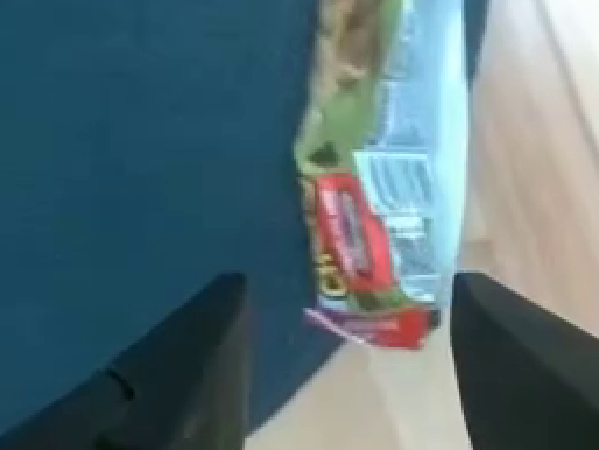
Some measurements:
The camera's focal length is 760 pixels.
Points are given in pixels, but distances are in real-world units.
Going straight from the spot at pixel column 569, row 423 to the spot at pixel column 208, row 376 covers 35 mm.
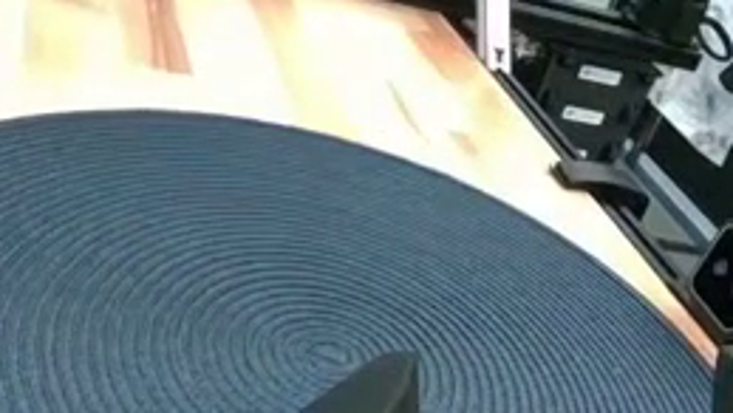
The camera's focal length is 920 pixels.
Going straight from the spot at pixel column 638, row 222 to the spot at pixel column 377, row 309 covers 221 mm.
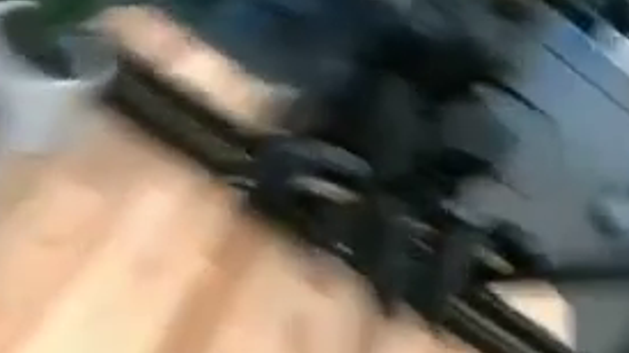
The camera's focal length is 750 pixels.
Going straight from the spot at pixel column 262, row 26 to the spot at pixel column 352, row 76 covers 1922 mm.
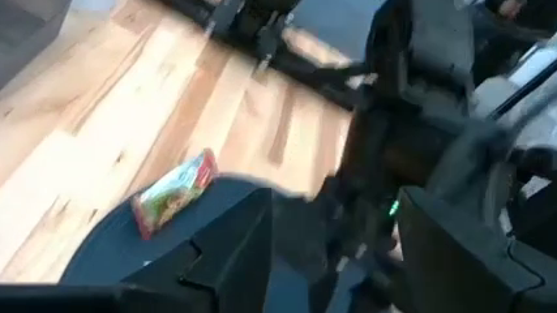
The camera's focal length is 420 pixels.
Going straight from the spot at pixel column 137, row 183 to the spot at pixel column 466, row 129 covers 350 mm.
